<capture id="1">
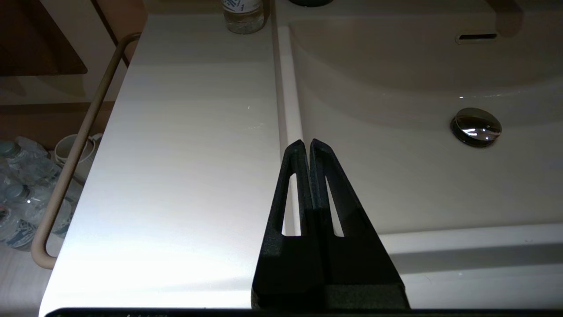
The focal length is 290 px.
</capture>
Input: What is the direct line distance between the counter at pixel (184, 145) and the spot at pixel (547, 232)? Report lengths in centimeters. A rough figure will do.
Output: 35
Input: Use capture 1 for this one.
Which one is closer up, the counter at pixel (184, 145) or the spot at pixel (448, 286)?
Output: spot at pixel (448, 286)
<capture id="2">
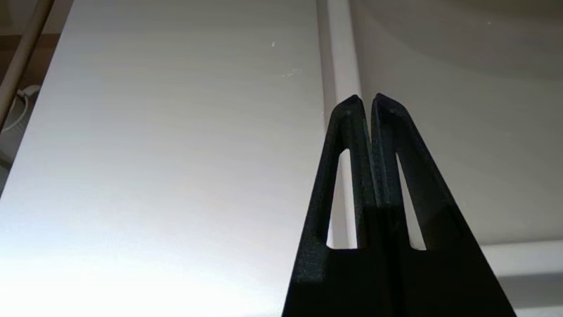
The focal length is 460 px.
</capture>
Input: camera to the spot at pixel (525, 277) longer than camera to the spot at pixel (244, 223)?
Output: No
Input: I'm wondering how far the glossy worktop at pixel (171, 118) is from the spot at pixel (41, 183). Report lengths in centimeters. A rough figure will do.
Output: 9
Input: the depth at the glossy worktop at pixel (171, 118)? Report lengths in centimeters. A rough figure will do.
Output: 34
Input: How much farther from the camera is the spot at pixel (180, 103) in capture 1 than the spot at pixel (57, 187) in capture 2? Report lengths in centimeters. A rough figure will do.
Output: 7
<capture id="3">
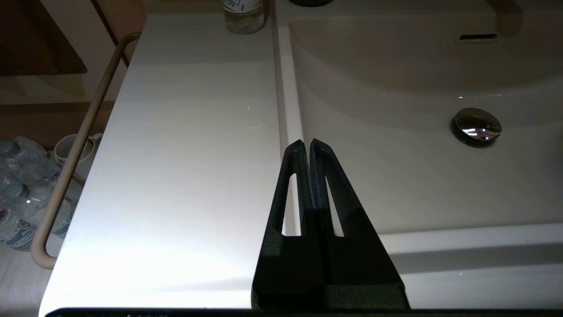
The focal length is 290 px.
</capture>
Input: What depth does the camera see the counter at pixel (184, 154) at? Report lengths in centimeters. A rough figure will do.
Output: 33
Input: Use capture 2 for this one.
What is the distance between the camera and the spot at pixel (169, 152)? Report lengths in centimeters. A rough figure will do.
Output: 32
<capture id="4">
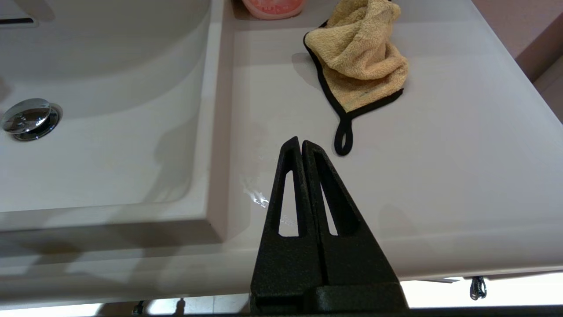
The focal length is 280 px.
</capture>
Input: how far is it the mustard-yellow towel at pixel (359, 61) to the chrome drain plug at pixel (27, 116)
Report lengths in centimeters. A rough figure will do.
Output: 45
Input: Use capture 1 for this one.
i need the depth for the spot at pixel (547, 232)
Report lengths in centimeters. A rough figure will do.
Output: 22
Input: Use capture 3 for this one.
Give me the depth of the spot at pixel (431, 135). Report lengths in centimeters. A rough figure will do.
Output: 45
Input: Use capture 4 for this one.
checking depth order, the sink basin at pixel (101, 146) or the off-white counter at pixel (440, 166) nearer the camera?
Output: off-white counter
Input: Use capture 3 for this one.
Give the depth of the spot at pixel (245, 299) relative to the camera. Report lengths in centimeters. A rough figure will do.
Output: 24
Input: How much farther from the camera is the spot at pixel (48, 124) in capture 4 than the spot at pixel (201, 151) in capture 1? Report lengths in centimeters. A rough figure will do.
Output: 5
